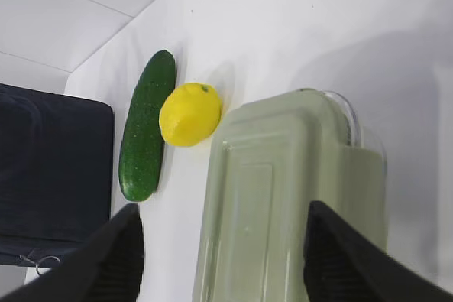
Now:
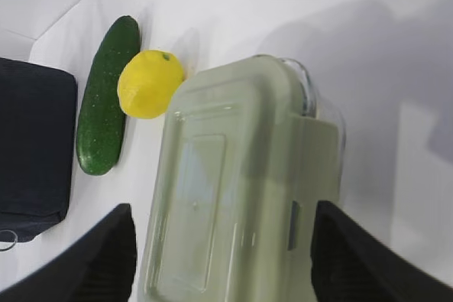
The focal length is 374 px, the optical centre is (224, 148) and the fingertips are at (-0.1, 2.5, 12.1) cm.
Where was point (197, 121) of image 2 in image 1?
[244, 151]
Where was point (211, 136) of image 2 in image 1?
[260, 165]
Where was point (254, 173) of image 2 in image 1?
[304, 199]
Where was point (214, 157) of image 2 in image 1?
[263, 186]
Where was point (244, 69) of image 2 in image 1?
[288, 102]
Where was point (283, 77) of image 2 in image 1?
[327, 110]
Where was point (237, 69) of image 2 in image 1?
[282, 102]
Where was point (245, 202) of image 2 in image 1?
[298, 228]
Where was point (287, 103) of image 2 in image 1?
[333, 134]
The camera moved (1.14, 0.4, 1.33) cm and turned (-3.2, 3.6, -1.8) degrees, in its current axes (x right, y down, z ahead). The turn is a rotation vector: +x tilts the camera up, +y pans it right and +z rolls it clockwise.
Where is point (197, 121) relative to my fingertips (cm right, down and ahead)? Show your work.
Same point in image 1: (244, 151)
Lens distortion: small
Corrected for the turn = (244, 151) rotated by (3.2, -3.6, 1.8) degrees = (221, 130)
Parallax in x = 221 − 197 = 24 px
Pixels from centre = 221 − 224 = -3 px
Depth = (focal length × move right − pixels from centre × move ahead) ÷ parallax = (374 × 1.14 − (-3) × 1.33) ÷ 24 = (426.36 − (-3.99)) ÷ 24 = 430.35 ÷ 24 = 17.9 cm
Right of the camera = (x − centre x) × depth ÷ focal length = (197 − 224) × 17.9 ÷ 374 = -1.3 cm
Down from the camera = (y − centre y) × depth ÷ focal length = (121 − 148) × 17.9 ÷ 374 = -1.3 cm
From the fingertips = (right, down, depth) − fingertips = (-1.3, -1.3, 17.9) − (-0.1, 2.5, 12.1) = (-1.2, -3.8, 5.8) cm
If I closed now, would that point be between the fingertips? no
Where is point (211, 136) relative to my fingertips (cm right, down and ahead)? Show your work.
Same point in image 1: (260, 165)
Lens distortion: small
Corrected for the turn = (260, 165) rotated by (3.2, -3.6, 1.8) degrees = (236, 145)
Parallax in x = 236 − 211 = 25 px
Pixels from centre = 236 − 224 = 12 px
Depth = (focal length × move right − pixels from centre × move ahead) ÷ parallax = (374 × 1.14 − 12 × 1.33) ÷ 25 = (426.36 − 15.96) ÷ 25 = 410.4 ÷ 25 = 16.4 cm
Right of the camera = (x − centre x) × depth ÷ focal length = (211 − 224) × 16.4 ÷ 374 = -0.6 cm
Down from the camera = (y − centre y) × depth ÷ focal length = (136 − 148) × 16.4 ÷ 374 = -0.5 cm
From the fingertips = (right, down, depth) − fingertips = (-0.6, -0.5, 16.4) − (-0.1, 2.5, 12.1) = (-0.5, -3.0, 4.3) cm
If I closed now, would that point be between the fingertips? no
